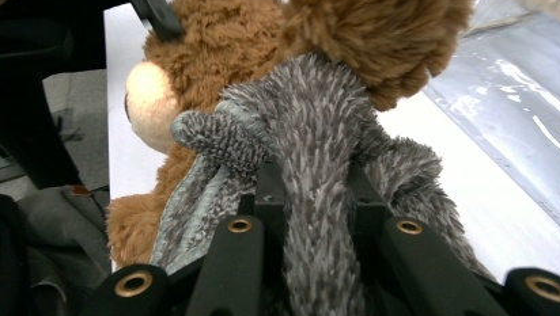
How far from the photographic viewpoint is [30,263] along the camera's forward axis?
0.265 metres

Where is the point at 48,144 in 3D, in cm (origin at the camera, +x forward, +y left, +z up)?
(41.8, 33.4, 2.0)

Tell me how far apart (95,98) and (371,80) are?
5.053 feet

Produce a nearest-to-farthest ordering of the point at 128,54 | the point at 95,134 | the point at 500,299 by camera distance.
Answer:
the point at 500,299, the point at 128,54, the point at 95,134

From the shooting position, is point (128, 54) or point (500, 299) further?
point (128, 54)

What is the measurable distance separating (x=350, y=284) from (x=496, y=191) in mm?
204

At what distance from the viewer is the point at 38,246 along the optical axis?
1.018 ft

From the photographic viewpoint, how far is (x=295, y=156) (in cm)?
8.5

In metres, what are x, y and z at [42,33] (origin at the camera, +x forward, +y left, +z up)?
(0.334, 0.273, 0.144)

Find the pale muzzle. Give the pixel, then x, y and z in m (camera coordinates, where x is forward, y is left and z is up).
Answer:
[148, 102], at (0.149, 0.067, 0.028)

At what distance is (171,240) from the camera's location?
0.092 meters

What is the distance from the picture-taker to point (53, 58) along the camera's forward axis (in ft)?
1.078

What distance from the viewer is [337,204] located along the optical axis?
7.7 cm

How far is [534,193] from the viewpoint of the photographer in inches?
8.29

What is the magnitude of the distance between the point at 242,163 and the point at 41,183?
1.656 feet

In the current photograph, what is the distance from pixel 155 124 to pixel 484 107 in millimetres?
273

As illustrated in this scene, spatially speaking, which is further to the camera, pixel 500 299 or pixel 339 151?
pixel 339 151

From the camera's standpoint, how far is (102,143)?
116.7 centimetres
